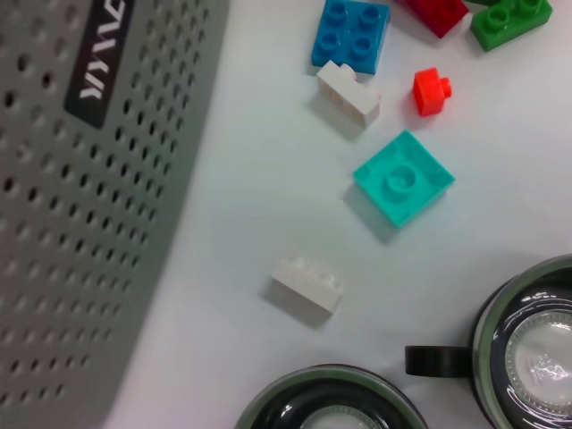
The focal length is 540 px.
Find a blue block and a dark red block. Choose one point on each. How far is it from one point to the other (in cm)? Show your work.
Blue block: pixel (402, 179), depth ≈ 24.4 cm
Dark red block: pixel (440, 15), depth ≈ 25.5 cm
Offset across the image ≈ 7.9 cm
Depth offset = 25.5 − 24.4 = 1.1 cm
Distance = √(offset across the image² + depth offset²) = √(7.9² + 1.1²) = 8.0 cm
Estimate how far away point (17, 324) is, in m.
0.166
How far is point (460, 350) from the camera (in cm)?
19.9
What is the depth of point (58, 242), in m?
0.175
